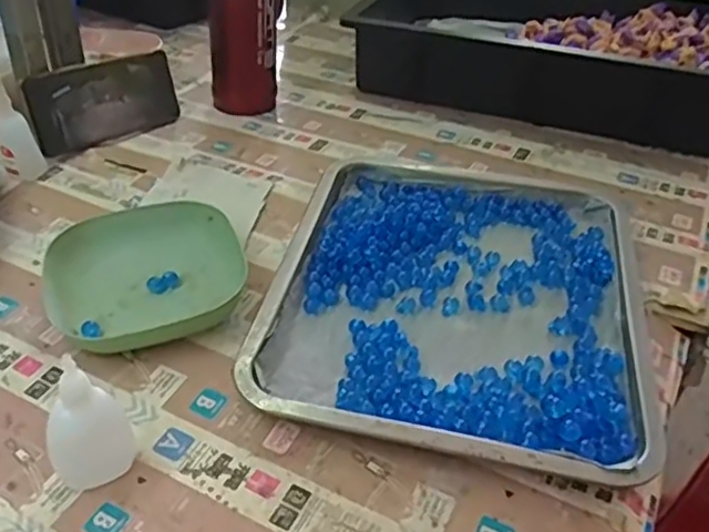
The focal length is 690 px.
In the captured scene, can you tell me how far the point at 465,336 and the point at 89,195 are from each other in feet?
1.186

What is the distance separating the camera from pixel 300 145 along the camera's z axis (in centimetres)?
72.4

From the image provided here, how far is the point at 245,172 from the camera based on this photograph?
2.169ft

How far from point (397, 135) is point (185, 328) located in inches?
14.29

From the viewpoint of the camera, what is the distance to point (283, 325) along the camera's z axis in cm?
48.2

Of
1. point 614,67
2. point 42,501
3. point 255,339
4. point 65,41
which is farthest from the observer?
point 614,67

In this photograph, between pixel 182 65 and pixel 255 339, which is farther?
pixel 182 65

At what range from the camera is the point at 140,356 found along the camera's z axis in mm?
471

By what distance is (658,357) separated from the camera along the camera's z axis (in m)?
0.501

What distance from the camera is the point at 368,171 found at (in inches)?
25.20

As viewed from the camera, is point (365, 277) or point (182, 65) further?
point (182, 65)

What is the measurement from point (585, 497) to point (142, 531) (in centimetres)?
25.2

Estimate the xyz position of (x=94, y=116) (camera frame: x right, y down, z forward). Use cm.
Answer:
(-25.9, -14.9, 67.0)

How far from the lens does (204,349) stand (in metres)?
0.478

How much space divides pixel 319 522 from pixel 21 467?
0.181m

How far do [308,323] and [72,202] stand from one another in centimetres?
26.5

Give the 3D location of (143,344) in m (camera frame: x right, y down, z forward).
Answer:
(-0.149, 0.055, 0.477)

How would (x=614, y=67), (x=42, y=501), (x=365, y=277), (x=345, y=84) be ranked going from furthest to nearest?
(x=345, y=84) → (x=614, y=67) → (x=365, y=277) → (x=42, y=501)

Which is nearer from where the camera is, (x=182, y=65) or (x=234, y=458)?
(x=234, y=458)

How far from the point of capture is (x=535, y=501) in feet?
1.317

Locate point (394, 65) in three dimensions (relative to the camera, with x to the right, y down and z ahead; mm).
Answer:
(47, -234, 810)

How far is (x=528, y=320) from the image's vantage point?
51.6cm

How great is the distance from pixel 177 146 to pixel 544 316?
0.399m
